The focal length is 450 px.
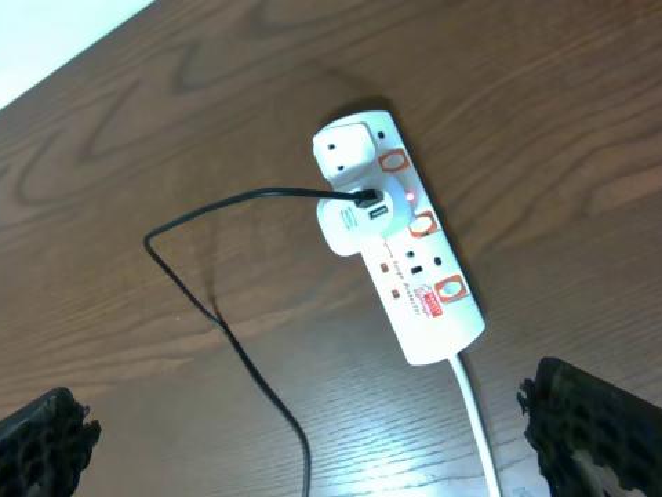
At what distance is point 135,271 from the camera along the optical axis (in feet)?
1.473

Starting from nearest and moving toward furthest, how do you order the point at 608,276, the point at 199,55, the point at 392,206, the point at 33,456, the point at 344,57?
the point at 33,456
the point at 392,206
the point at 608,276
the point at 344,57
the point at 199,55

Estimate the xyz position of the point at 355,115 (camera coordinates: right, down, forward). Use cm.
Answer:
(1.9, -10.8, 36.5)

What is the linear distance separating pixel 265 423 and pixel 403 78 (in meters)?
0.333

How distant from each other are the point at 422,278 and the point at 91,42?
1.373 feet

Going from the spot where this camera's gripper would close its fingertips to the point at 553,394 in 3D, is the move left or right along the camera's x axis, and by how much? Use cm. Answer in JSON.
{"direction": "right", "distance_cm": 5.1}

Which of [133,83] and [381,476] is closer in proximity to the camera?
[381,476]

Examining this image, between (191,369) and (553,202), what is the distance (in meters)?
0.355

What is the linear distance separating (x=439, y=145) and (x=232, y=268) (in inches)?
8.45

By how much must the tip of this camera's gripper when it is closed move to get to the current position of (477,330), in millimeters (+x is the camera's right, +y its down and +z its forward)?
(120, 28, 258)

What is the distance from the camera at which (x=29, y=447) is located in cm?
7.3

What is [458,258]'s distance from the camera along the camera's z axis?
0.373 meters

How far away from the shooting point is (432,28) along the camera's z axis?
14.65 inches

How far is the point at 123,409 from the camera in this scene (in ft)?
1.504

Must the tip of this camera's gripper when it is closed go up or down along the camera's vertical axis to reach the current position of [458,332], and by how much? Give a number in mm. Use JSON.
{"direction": "down", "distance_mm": 29}

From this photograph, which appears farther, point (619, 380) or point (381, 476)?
point (381, 476)

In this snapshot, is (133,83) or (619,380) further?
(133,83)

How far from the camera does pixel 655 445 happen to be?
0.068 meters

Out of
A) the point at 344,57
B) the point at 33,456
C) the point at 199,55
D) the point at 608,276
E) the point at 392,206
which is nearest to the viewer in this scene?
the point at 33,456

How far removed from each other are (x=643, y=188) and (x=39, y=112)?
580 mm

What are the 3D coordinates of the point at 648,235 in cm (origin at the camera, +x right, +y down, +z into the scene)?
(22.8, -1.0, 34.2)

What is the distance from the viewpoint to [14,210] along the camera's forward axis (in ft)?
1.599

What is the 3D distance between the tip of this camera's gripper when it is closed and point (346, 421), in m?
0.329

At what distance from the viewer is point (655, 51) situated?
337 mm

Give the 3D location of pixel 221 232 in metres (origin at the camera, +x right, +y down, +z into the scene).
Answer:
(-0.106, -0.015, 0.424)

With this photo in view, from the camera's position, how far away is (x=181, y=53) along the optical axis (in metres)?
0.428

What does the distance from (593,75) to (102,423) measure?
557 mm
